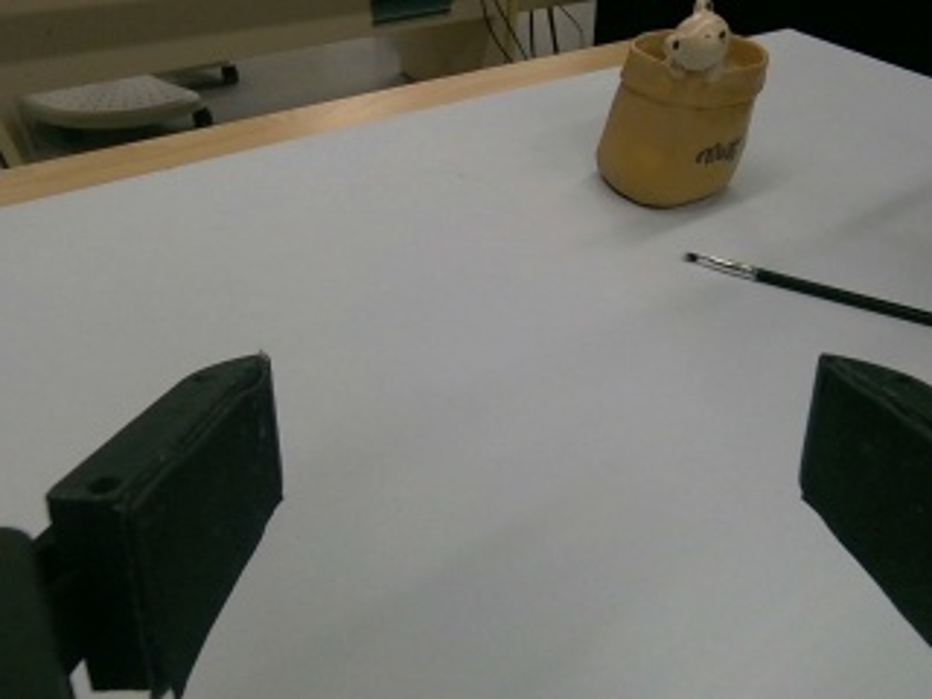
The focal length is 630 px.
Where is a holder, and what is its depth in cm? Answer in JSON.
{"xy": [680, 117], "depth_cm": 33.2}
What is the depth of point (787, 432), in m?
0.25
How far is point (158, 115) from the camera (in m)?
1.72
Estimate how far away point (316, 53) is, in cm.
229.0
